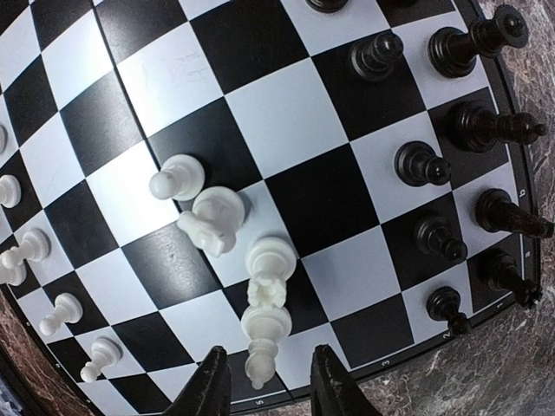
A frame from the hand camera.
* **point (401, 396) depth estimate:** 5.7 in
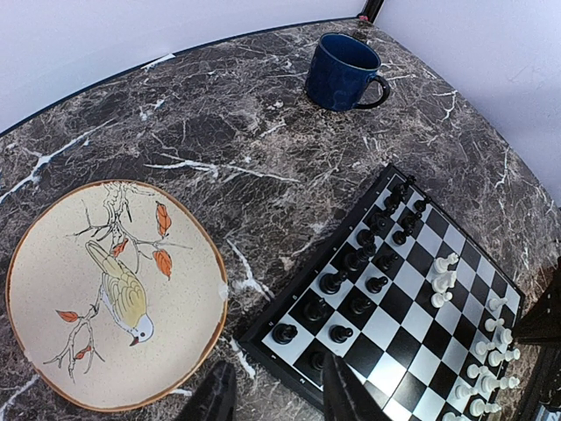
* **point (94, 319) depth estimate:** 8.3 in
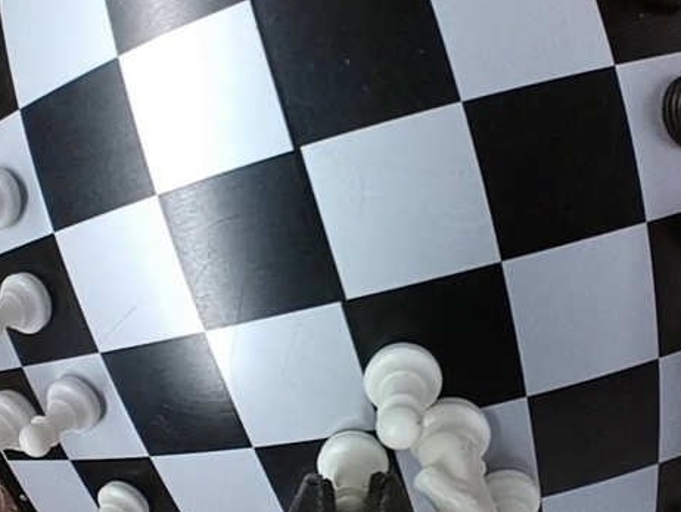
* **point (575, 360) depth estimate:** 3.9 in
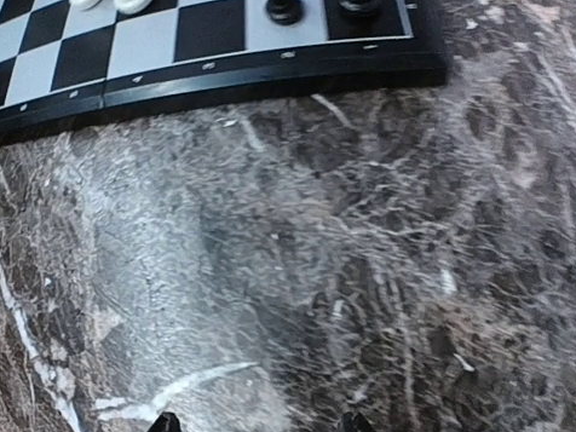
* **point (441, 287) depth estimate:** 5.5 in
